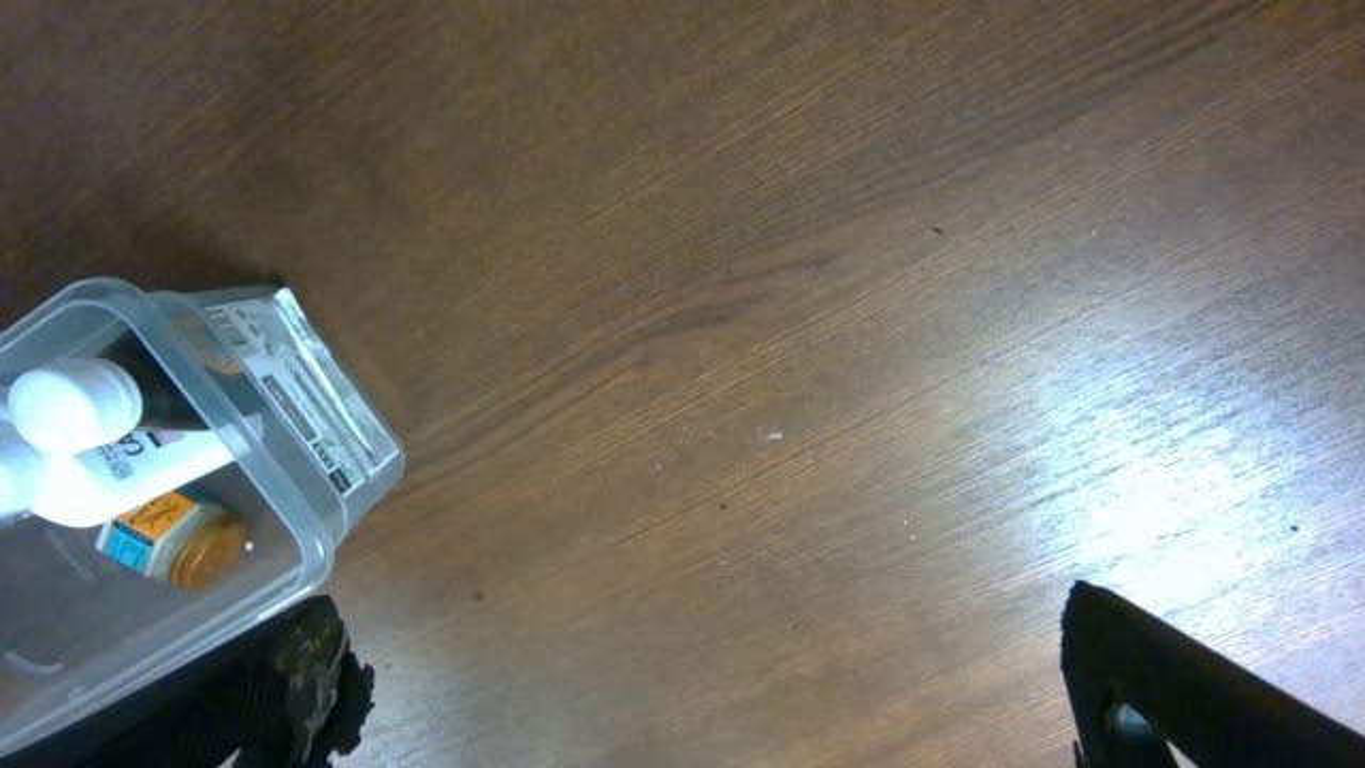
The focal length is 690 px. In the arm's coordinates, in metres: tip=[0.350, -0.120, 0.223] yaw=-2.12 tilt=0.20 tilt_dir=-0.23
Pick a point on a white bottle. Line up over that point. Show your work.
White bottle: pixel (77, 489)
Where the gripper would land: (710, 336)
Gap right in the image ≈ -0.228 m
Gap up in the image ≈ -0.042 m
Image right, in the arm's axes = (cos(yaw), sin(yaw)) = (cos(-2.12), sin(-2.12)) = (-0.522, -0.853)
Image up, in the arm's axes = (-sin(yaw), cos(yaw)) = (0.853, -0.522)
Move = gap right × image right + gap up × image up = -0.228 × (-0.522, -0.853) + (-0.042) × (0.853, -0.522) = (0.083, 0.216) m
Goal = tip + move = (0.350, -0.120) + (0.083, 0.216) = (0.433, 0.096) m
Distance to move = √(0.083² + 0.216²) = 0.231 m
Lined up before moving (within 0.02 m)? 0.231 ≥ 0.02, so no
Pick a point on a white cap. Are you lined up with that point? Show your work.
White cap: pixel (77, 395)
Where the gripper would land: (710, 336)
Gap right in the image ≈ -0.203 m
Gap up in the image ≈ -0.001 m
Image right, in the arm's axes = (cos(yaw), sin(yaw)) = (cos(-2.12), sin(-2.12)) = (-0.522, -0.853)
Image up, in the arm's axes = (-sin(yaw), cos(yaw)) = (0.853, -0.522)
Move = gap right × image right + gap up × image up = -0.203 × (-0.522, -0.853) + (-0.001) × (0.853, -0.522) = (0.105, 0.174) m
Goal = tip + move = (0.350, -0.120) + (0.105, 0.174) = (0.455, 0.054) m
Distance to move = √(0.105² + 0.174²) = 0.203 m
Lined up (within 0.02 m)? 0.203 ≥ 0.02, so no
